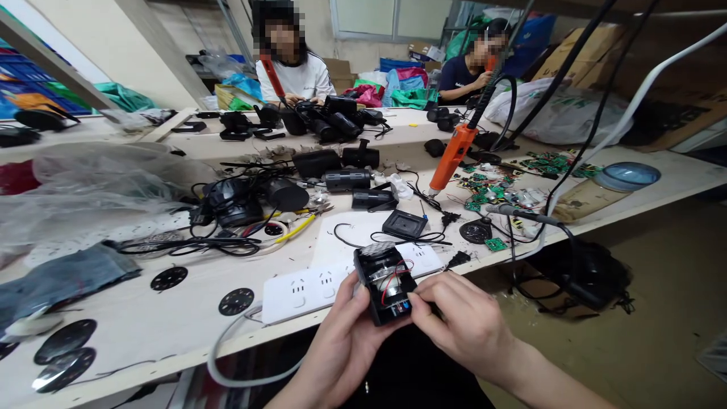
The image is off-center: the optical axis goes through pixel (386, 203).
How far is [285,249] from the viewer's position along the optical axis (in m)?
0.350

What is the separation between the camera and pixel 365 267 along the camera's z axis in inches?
8.88

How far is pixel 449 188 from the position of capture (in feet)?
1.746

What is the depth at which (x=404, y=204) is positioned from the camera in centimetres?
46.2

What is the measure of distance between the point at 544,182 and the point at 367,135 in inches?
27.16

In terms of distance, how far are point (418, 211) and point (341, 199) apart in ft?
0.647

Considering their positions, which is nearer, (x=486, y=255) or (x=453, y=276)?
(x=453, y=276)

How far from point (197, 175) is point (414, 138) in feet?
2.419

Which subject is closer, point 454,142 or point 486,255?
point 454,142

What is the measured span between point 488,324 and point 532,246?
1.105 ft

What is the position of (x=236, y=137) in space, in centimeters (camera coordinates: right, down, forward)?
(-56.6, -32.9, 67.9)

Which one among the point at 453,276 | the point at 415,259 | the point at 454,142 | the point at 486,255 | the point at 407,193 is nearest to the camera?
the point at 453,276

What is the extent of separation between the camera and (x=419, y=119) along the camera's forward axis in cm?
97.5

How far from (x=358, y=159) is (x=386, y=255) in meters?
0.384

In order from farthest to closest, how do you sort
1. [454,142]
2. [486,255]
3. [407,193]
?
[407,193] → [486,255] → [454,142]

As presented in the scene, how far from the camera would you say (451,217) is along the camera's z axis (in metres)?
0.413

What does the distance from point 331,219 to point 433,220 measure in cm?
23.6

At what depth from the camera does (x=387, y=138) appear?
0.768 m

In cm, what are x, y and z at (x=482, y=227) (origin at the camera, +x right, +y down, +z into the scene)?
(22.2, 7.5, 41.6)

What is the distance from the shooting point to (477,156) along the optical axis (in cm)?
68.0

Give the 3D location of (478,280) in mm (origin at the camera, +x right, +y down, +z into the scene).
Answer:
(505, 575, 996)

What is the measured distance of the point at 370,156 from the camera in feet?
1.790

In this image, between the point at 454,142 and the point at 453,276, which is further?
the point at 454,142
